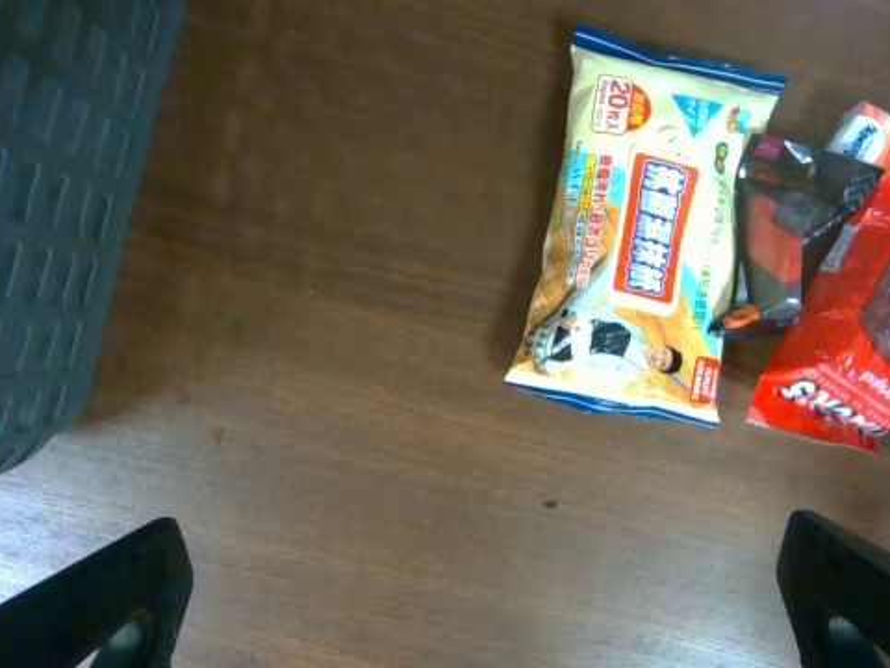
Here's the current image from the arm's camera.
Query: Which object is closer to the gripper's fingertips in 3D space, the yellow pack or the dark small packet?
Result: yellow pack
Query: Which direction, right or left, takes the gripper farther from the dark basket at [28, 75]?
Result: right
Query: For reaching the yellow pack, does the dark basket at [28, 75] go up or down in the picture?
Result: down
Query: Does the dark small packet lie farther from the camera than the dark basket at [28, 75], or closer to it?
Result: farther
